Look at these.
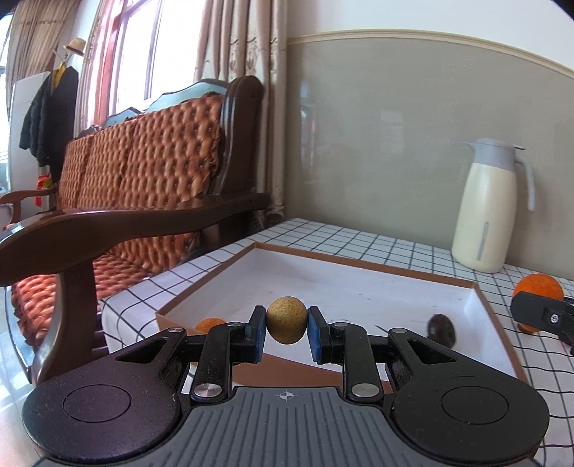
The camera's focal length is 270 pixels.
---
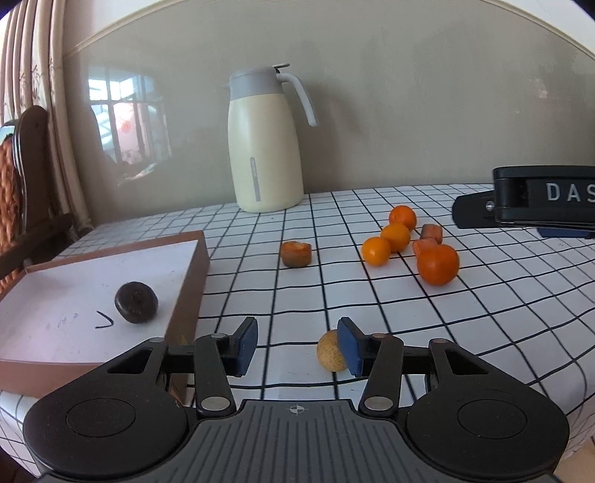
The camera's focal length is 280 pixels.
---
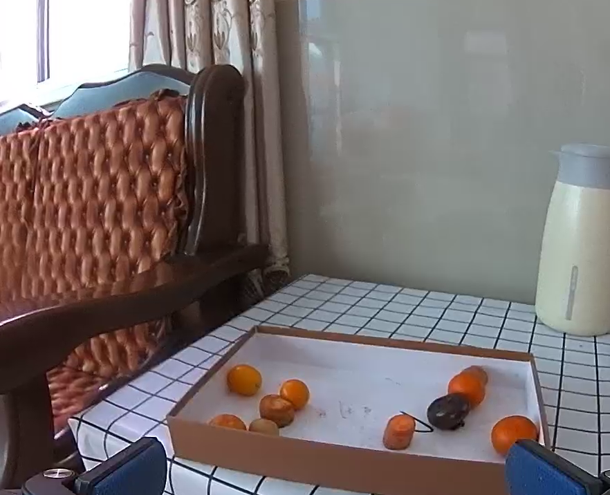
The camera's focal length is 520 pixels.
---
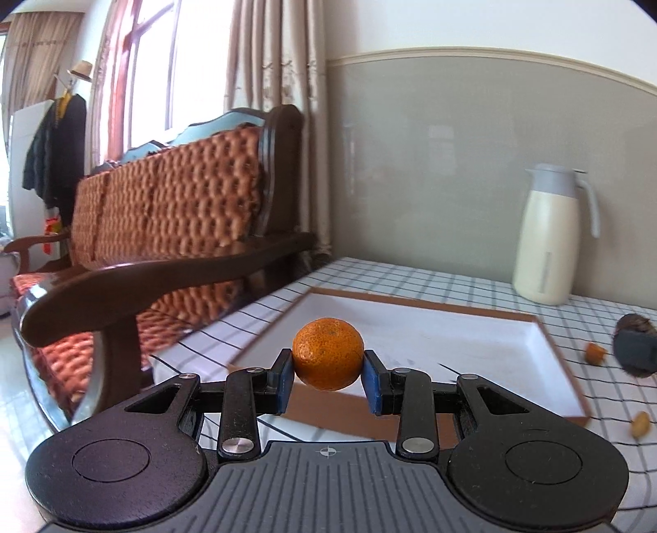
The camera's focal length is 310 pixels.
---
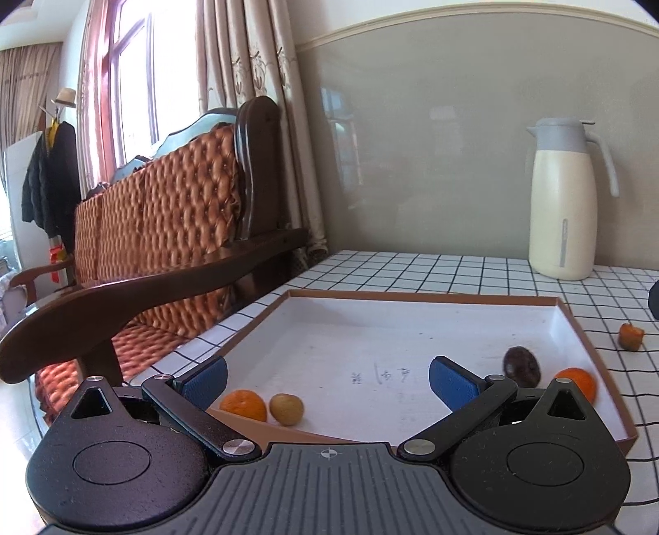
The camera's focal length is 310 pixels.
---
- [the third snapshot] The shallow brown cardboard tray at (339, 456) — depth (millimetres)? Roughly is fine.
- Somewhere near 389 mm.
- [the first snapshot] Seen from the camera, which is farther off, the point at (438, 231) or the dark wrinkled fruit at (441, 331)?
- The point at (438, 231) sits farther back.
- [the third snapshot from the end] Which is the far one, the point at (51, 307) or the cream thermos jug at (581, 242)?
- The cream thermos jug at (581, 242) sits farther back.
